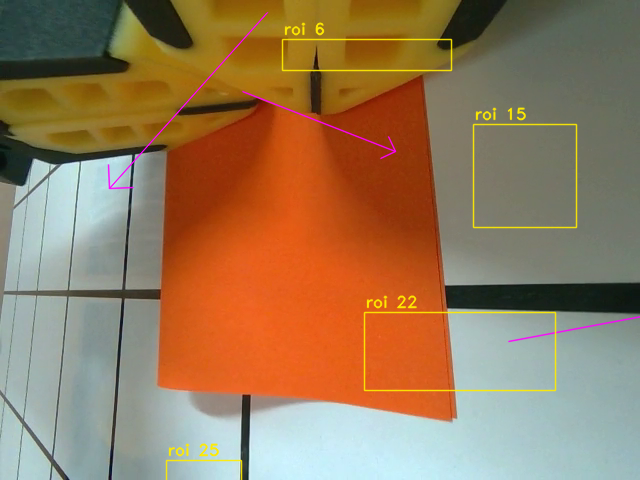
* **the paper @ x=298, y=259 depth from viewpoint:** 9.2 cm.
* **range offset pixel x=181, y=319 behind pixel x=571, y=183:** 6.4 cm.
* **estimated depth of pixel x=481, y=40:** 6.7 cm.
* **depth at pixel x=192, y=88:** 9.2 cm.
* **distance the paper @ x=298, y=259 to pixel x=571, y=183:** 5.6 cm.
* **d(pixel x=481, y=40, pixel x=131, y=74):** 7.0 cm.
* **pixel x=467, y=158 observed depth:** 6.7 cm.
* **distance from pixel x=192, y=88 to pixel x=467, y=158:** 6.5 cm.
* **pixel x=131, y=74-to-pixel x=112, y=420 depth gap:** 8.1 cm.
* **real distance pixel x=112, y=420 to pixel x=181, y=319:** 8.4 cm.
